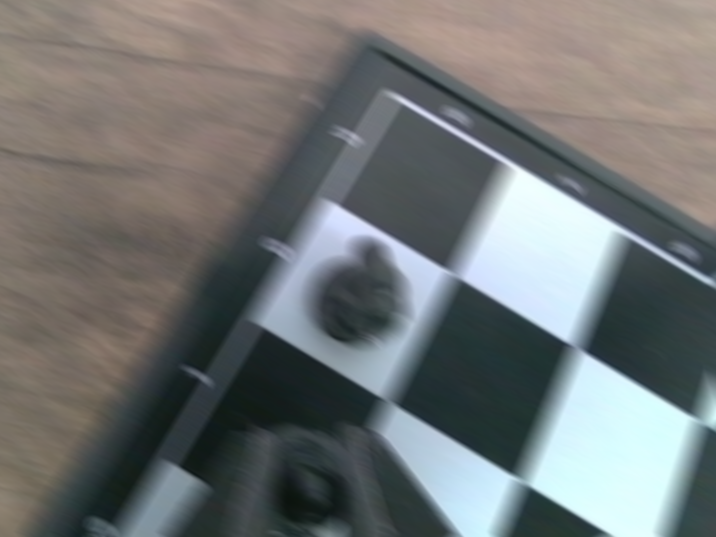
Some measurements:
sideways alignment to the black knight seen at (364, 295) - 0.009 meters right
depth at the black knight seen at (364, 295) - 0.100 meters
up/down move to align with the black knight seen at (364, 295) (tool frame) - 0.023 meters up
